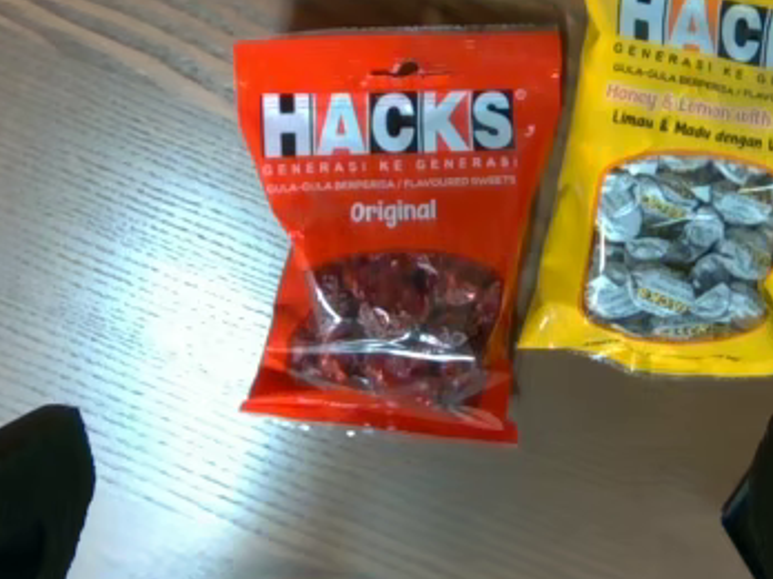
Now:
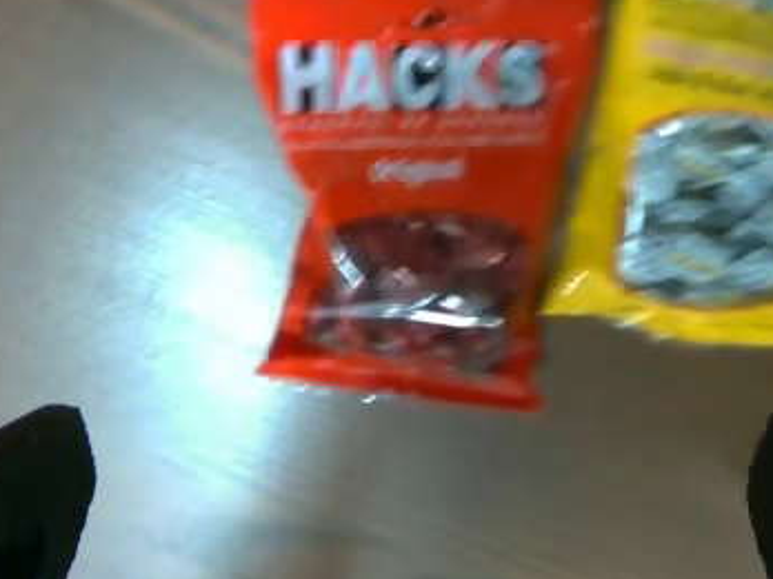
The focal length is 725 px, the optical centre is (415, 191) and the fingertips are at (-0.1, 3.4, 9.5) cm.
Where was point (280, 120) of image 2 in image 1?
[264, 165]
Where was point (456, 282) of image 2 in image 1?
[432, 319]
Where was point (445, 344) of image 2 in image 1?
[423, 379]
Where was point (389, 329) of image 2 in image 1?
[369, 364]
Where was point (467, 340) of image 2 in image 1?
[445, 374]
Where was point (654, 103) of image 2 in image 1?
[619, 145]
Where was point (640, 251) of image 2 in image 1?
[610, 286]
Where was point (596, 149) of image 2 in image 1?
[565, 189]
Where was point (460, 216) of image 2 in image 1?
[436, 255]
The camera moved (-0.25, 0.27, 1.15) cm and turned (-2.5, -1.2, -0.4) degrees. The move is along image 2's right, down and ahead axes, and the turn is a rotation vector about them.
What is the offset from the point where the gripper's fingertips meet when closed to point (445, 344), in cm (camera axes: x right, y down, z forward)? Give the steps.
Match in image 1: (423, 379)
Lens distortion: small
Without the rotation = (423, 379) rotated by (2.5, 1.2, 0.4) degrees = (437, 346)
Disparity in x = 437 − 445 = -8 px, too small to triangulate
Depth by eye ≈ 26.2 cm
Right of the camera = (x − centre x) × depth ÷ focal length = (445 − 415) × 26.2 ÷ 725 = 1.1 cm
Down from the camera = (y − centre y) × depth ÷ focal length = (344 − 191) × 26.2 ÷ 725 = 5.5 cm
Offset = (right, down, depth) − fingertips = (1.1, 5.5, 26.2) − (-0.1, 3.4, 9.5) = (1.2, 2.1, 16.7) cm
If I closed now, would that point be between the fingertips? no
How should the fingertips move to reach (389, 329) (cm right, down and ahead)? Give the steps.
Match in image 1: (369, 364)
Lens distortion: small
Without the rotation = (369, 364) rotated by (2.5, 1.2, 0.4) degrees = (384, 330)
Disparity in x = 384 − 389 = -5 px, too small to triangulate
Depth by eye ≈ 26.0 cm
Right of the camera = (x − centre x) × depth ÷ focal length = (389 − 415) × 26.0 ÷ 725 = -0.9 cm
Down from the camera = (y − centre y) × depth ÷ focal length = (329 − 191) × 26.0 ÷ 725 = 4.9 cm
Offset = (right, down, depth) − fingertips = (-0.9, 4.9, 26.0) − (-0.1, 3.4, 9.5) = (-0.8, 1.5, 16.5) cm
If I closed now, would that point be between the fingertips? no
